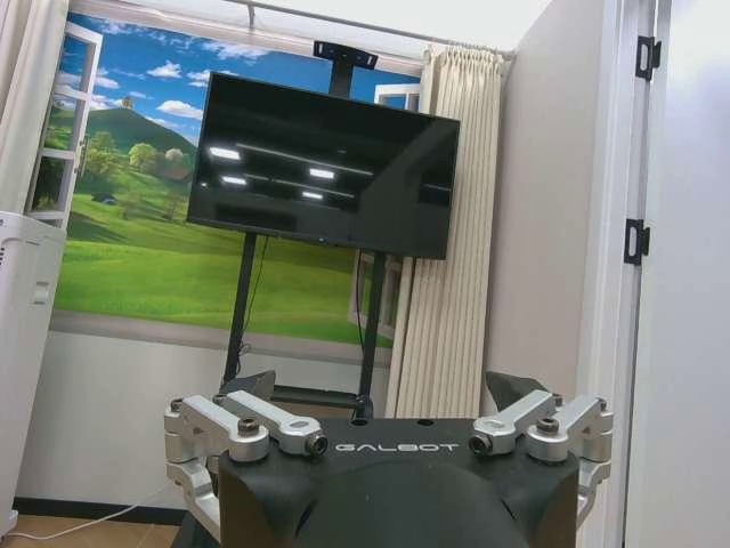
[INFO] the point at column 412, row 251 camera depth (cm): 173
[INFO] the point at column 205, row 119 camera range (cm): 161
[INFO] farther target (the point at column 697, row 246, the point at column 551, row 319): point at column 551, row 319
[INFO] the point at column 176, row 164 vs the point at column 654, row 329 closest: point at column 654, row 329
[INFO] the point at column 634, row 327 camera depth (cm): 122
